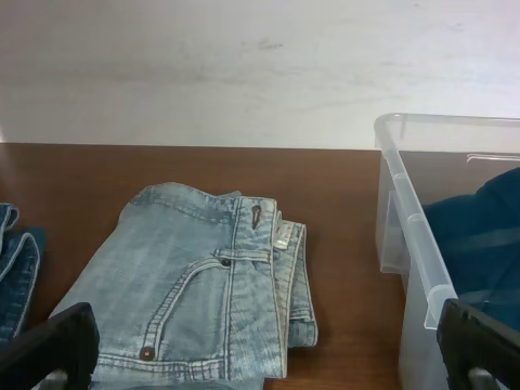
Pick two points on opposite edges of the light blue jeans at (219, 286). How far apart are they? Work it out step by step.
Real size ≈ 19.7 cm
Endpoints: (73, 286), (308, 286)
Size in pixels = 308 - 73 = 235 px
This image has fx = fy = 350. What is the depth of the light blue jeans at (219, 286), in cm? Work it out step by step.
Distance = focal length × real size / size in pixels = 350 × 19.7 / 235 = 29.3 cm
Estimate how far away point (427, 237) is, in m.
0.184
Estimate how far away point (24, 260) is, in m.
0.314
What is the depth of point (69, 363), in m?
0.083
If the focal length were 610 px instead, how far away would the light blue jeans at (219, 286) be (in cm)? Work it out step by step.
Distance = focal length × real size / size in pixels = 610 × 19.7 / 235 = 51.1 cm
